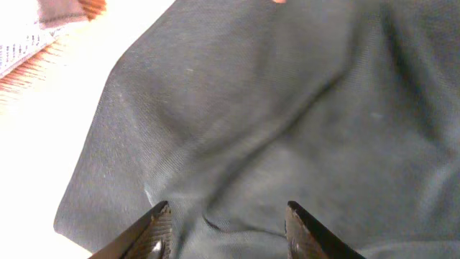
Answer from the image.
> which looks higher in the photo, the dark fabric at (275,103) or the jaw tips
the dark fabric at (275,103)
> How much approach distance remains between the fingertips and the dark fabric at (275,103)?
5.6 cm
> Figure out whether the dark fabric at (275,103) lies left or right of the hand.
right
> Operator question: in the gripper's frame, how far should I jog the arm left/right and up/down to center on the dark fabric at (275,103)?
right: 2.7 cm and up: 2.7 cm
